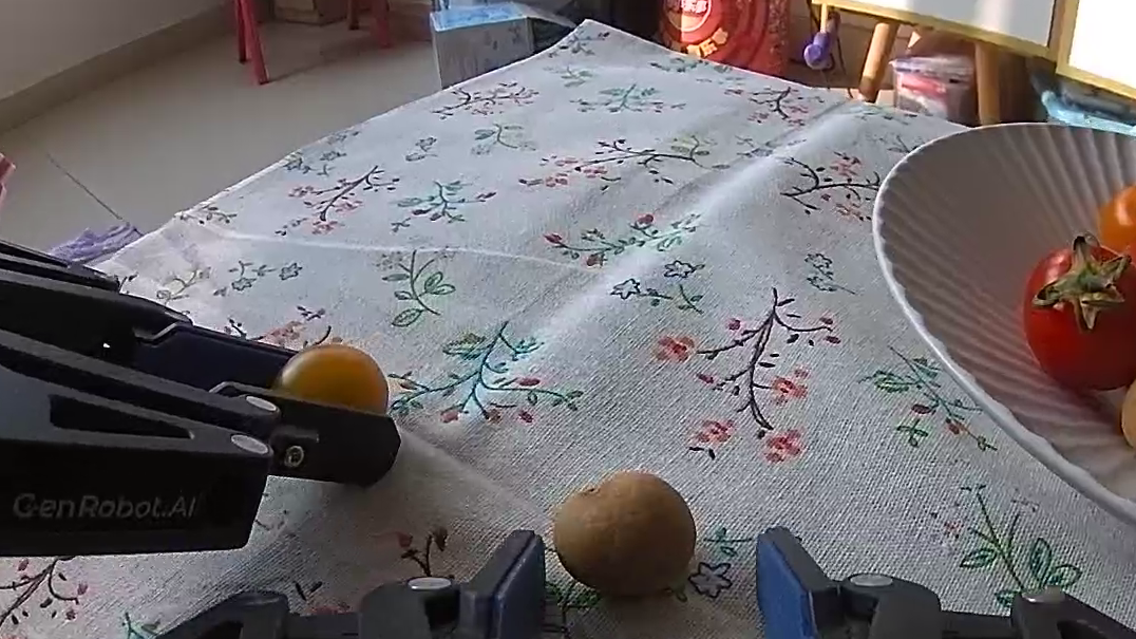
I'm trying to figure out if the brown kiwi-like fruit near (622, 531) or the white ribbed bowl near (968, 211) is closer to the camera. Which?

The brown kiwi-like fruit.

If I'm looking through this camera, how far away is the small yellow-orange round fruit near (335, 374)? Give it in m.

Approx. 0.177 m.

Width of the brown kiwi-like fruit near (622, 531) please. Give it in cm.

Approx. 2.7 cm.

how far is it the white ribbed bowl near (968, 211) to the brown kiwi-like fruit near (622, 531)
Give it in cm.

Approx. 14.3 cm.

